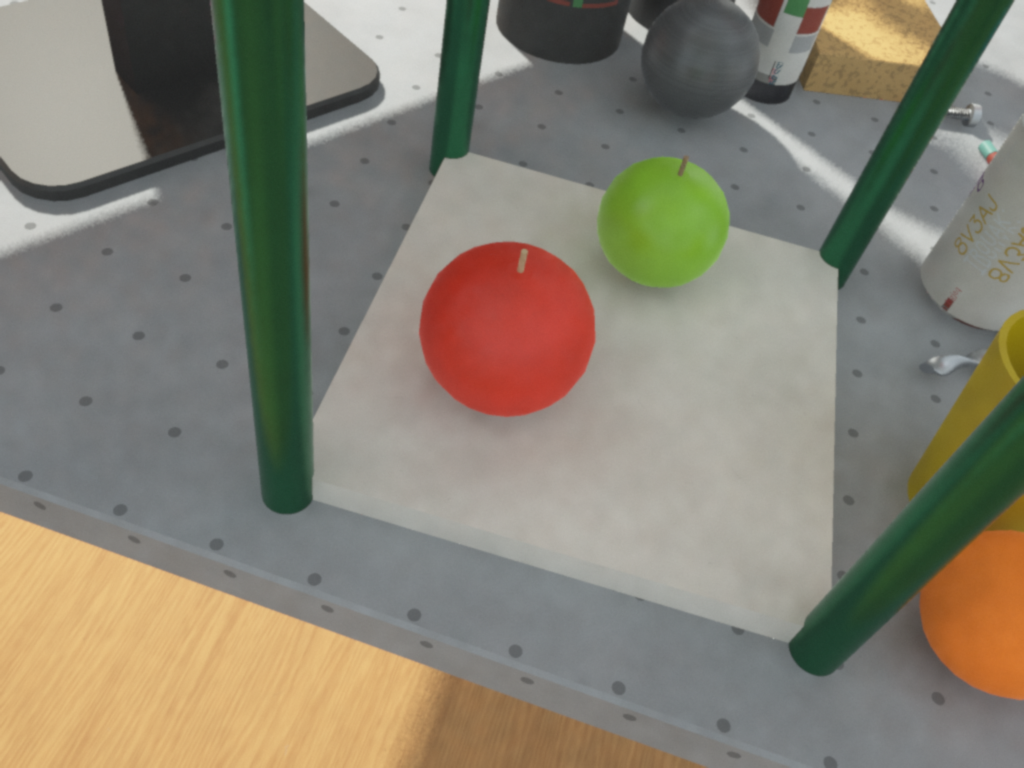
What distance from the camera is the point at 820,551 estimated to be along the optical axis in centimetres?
38.1

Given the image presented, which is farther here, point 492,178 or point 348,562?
point 492,178

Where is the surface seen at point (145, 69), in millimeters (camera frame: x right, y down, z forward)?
(-199, -171, 504)

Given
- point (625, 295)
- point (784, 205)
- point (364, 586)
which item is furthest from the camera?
point (784, 205)

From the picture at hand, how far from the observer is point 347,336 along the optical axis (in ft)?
1.431

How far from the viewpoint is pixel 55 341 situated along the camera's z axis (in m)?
0.409

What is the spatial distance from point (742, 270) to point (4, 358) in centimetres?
35.4

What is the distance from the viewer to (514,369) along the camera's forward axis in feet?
1.164

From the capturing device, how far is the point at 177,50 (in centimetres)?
50.9

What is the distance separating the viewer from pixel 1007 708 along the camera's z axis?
366 mm

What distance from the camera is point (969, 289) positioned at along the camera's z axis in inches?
19.26

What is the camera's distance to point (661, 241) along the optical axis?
0.425 metres

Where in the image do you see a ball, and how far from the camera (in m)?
(700, 57), 0.541 m

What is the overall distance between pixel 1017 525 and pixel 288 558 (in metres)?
0.300

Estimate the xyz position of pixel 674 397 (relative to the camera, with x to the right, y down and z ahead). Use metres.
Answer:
(0.074, 0.006, 0.422)

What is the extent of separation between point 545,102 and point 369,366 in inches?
10.18

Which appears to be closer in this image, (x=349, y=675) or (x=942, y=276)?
(x=942, y=276)

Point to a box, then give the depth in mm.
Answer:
[870, 48], 631 mm

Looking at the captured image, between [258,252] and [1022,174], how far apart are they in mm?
370
